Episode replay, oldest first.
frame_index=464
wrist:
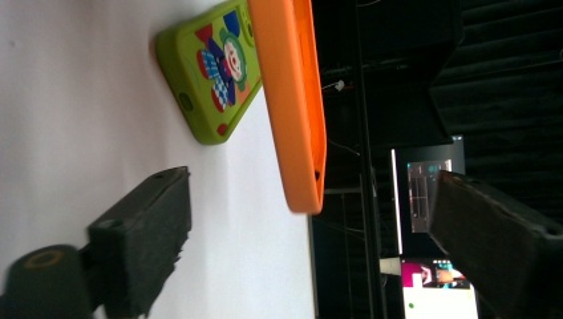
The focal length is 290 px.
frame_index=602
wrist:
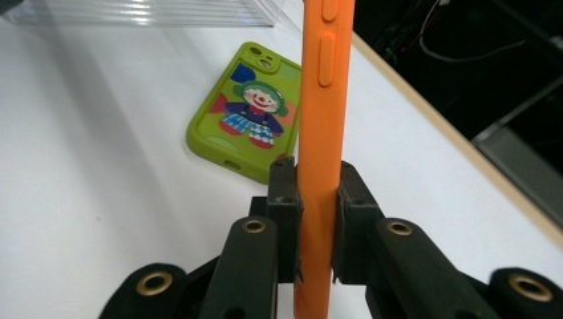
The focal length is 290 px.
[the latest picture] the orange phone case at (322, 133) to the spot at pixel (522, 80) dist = 1.6m.
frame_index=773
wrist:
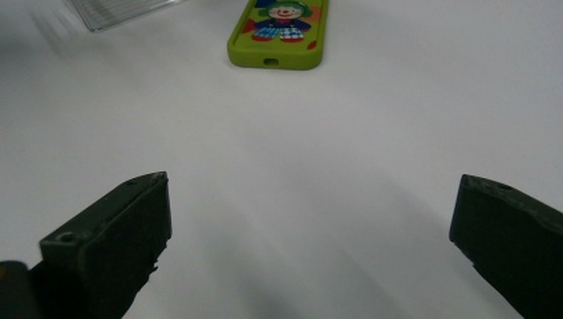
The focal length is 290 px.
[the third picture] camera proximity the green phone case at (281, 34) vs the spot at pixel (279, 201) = The spot at pixel (279, 201).
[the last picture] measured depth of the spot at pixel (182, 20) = 0.3m.
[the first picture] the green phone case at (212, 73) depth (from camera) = 0.2m.
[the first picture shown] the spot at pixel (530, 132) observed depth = 1.8m.
